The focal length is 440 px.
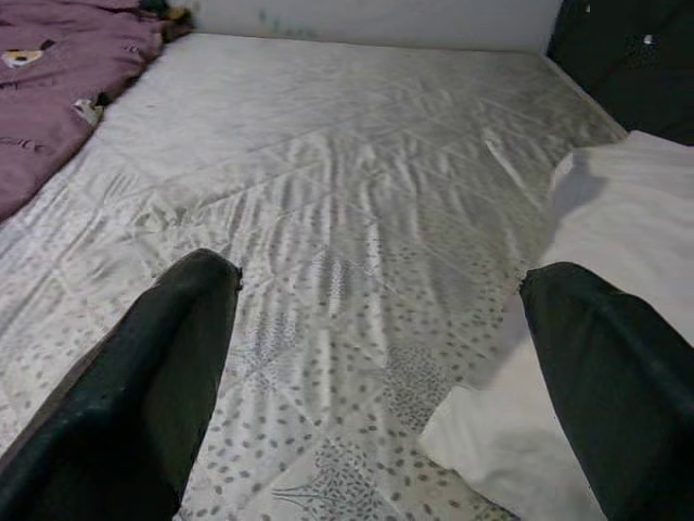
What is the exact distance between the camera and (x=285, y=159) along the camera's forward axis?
30.94 inches

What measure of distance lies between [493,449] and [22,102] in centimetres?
97.6

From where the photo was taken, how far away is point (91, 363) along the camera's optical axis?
0.061 metres

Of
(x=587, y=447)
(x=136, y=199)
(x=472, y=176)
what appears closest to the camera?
(x=587, y=447)

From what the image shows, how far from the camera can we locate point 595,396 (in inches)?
3.03

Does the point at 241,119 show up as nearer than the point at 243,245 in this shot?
No

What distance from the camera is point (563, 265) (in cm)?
9.5

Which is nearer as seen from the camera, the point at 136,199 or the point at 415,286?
the point at 415,286

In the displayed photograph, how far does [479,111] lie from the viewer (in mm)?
991

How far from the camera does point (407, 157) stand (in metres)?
0.817

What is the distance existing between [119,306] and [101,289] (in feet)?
0.134

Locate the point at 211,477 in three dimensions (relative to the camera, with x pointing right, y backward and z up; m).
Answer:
(-0.117, -0.384, -0.191)

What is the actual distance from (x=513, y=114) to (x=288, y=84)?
20.42 inches

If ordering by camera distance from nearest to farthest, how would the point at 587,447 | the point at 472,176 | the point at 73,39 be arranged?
the point at 587,447
the point at 472,176
the point at 73,39

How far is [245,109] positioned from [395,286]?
1.854ft

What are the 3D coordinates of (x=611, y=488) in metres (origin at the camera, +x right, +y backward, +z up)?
(0.044, -0.073, -0.038)

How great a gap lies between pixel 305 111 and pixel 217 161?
10.11 inches

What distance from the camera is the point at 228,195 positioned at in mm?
692

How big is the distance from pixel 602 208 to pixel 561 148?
45.6cm

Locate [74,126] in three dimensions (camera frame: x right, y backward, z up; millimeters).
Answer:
(-488, -788, 234)

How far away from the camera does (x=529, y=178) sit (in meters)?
0.796

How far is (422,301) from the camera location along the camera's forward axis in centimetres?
55.2

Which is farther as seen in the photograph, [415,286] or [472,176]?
[472,176]
